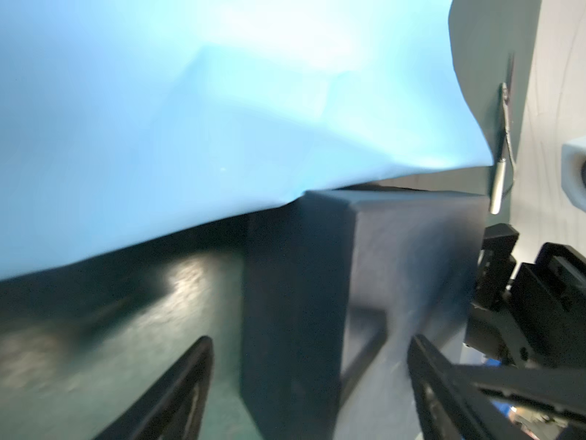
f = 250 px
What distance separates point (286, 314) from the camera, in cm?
It's roughly 11.0 cm from the lens.
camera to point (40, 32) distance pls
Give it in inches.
3.1 in, roughly.
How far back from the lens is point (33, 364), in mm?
96 mm from the camera.
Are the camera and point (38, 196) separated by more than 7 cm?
Yes.
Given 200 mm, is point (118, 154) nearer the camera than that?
Yes.
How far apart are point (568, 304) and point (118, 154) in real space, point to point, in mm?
About 247 mm, straight-line.
